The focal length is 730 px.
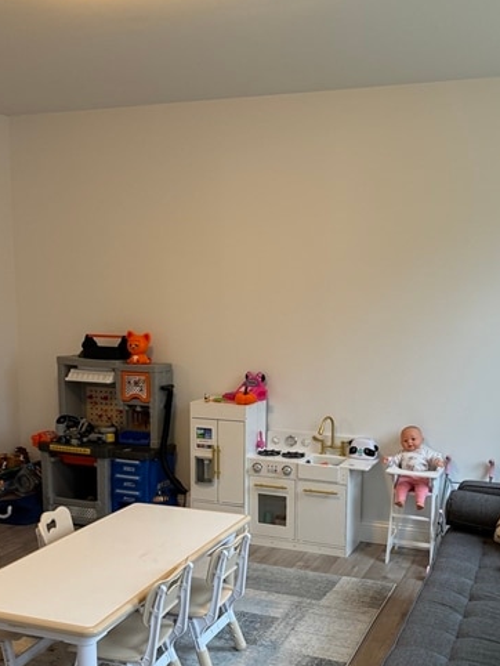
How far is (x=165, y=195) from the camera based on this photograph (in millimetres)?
5044

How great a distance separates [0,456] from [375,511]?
8.89 feet

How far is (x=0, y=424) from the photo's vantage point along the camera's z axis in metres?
5.43

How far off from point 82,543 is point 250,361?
2116 mm

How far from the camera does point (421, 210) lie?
4342 mm

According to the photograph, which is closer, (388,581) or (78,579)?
(78,579)

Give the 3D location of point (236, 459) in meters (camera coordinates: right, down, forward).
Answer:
(-0.08, 0.80, 4.56)

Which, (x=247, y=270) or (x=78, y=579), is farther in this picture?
(x=247, y=270)

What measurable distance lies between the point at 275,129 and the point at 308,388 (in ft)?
5.41

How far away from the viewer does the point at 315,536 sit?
4.36 metres

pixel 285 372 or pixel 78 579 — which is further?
pixel 285 372

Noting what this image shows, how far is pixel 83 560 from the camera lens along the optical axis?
2782mm

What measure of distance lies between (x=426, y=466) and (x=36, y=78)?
126 inches

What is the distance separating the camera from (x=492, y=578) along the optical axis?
2859 millimetres

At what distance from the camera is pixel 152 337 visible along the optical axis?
5165 millimetres

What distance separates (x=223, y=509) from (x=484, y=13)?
313 cm

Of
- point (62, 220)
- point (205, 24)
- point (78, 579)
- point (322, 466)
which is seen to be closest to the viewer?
point (78, 579)

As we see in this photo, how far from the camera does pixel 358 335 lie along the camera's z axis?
4.52 meters

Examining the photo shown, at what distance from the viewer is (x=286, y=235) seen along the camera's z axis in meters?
4.71

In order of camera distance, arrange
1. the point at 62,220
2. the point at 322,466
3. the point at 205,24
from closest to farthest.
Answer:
1. the point at 205,24
2. the point at 322,466
3. the point at 62,220

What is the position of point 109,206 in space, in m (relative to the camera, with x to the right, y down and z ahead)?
(-0.96, -0.86, 5.22)

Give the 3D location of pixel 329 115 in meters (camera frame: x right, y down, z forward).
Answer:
(0.49, -1.32, 4.54)

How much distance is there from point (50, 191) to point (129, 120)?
2.61 ft
